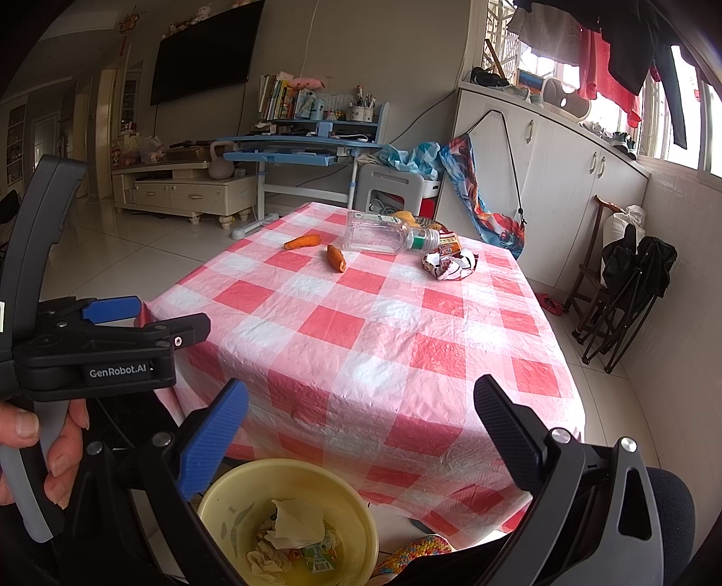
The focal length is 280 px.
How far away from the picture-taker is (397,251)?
1.508 feet

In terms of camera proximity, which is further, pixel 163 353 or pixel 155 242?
pixel 155 242

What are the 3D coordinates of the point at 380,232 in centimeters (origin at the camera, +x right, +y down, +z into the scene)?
(3.1, -11.1, 43.2)

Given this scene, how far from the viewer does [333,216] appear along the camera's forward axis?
1.911ft

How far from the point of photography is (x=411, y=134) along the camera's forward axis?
1329mm

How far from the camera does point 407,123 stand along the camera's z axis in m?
1.303

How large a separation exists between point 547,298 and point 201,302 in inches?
63.67

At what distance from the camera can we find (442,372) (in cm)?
24.7

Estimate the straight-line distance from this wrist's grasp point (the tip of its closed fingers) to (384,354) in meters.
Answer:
0.132

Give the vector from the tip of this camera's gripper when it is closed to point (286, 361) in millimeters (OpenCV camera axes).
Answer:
(-66, 14, 102)

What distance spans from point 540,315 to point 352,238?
0.321 meters

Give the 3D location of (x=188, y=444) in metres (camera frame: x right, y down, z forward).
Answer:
(-0.052, 0.043, 0.064)

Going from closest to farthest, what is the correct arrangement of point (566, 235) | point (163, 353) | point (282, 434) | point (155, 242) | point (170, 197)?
point (163, 353), point (282, 434), point (566, 235), point (155, 242), point (170, 197)

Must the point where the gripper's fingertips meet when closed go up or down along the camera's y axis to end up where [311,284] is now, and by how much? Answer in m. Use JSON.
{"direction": "up", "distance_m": 0.060}

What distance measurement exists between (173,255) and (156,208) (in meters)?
0.802

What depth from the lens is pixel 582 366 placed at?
0.914 m

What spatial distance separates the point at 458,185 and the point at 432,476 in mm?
1241

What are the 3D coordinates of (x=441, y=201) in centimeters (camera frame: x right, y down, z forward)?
(39.8, -50.3, 127.1)

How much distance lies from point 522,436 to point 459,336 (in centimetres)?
23.5

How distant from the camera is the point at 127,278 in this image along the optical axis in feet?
3.285

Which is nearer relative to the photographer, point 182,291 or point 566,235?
point 182,291

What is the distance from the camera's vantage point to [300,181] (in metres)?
1.604

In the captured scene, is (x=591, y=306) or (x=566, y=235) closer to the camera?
(x=591, y=306)

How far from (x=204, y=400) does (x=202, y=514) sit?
154 millimetres

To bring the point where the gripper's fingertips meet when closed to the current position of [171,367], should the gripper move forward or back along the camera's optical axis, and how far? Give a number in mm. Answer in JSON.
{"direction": "back", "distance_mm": 27}

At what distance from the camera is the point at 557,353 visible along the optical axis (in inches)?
11.09

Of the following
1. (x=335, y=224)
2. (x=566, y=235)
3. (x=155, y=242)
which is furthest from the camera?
(x=155, y=242)
